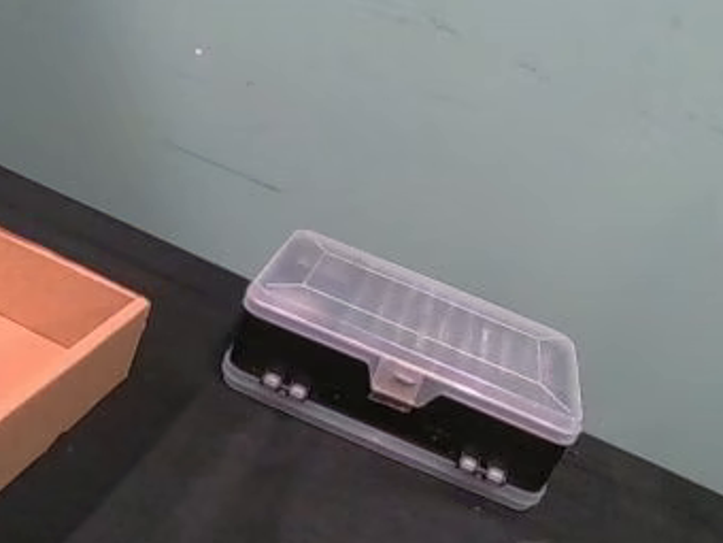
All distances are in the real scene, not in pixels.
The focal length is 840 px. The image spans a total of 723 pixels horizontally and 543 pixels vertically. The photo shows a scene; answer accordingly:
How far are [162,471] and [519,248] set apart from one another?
0.458 metres

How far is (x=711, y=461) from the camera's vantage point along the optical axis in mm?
737

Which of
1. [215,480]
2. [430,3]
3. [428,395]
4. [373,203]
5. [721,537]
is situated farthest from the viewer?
[373,203]

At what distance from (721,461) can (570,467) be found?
37.5 cm

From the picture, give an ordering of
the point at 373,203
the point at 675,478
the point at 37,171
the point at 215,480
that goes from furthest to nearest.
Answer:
the point at 37,171, the point at 373,203, the point at 675,478, the point at 215,480

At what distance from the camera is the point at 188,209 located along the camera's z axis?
0.779 metres

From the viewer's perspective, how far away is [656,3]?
624mm

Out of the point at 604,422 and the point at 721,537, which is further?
the point at 604,422

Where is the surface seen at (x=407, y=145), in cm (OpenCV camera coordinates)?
(3.7, -10.4, 70.7)

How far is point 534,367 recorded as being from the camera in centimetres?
40.0

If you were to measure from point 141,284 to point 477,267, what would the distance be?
36.5 centimetres

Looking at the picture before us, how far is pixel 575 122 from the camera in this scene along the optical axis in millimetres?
667

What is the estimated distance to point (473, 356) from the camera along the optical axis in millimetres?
388

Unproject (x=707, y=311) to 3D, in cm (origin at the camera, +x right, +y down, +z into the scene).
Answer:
(27.3, 3.2, 69.2)

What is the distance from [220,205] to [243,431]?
1.445ft

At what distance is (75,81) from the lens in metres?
0.762

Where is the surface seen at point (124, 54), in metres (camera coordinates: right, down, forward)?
(-0.214, -0.196, 0.740)

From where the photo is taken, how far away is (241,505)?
316mm

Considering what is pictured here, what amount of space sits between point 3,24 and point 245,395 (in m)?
0.557

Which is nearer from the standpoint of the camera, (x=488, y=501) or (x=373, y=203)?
(x=488, y=501)

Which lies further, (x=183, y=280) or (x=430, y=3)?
(x=430, y=3)

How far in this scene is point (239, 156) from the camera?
747mm

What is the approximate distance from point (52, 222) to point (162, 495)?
0.208m
